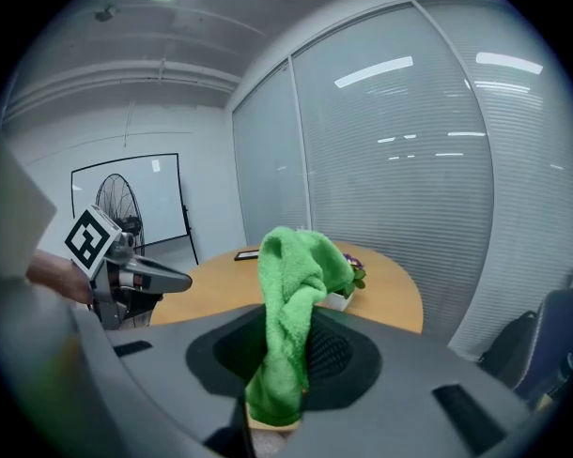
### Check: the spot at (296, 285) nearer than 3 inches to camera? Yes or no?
No.

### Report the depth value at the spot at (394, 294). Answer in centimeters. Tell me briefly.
The spot at (394, 294) sits 32.9 centimeters from the camera.

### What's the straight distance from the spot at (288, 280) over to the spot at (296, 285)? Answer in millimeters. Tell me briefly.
The 3D distance between the spot at (288, 280) and the spot at (296, 285) comes to 6 millimeters.

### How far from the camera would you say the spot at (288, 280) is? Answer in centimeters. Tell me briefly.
From the lens, the spot at (288, 280) is about 9.3 centimeters away.

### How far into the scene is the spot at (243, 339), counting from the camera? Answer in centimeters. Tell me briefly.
The spot at (243, 339) appears at a camera distance of 6.8 centimeters.

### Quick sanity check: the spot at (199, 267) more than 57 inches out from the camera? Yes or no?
No.

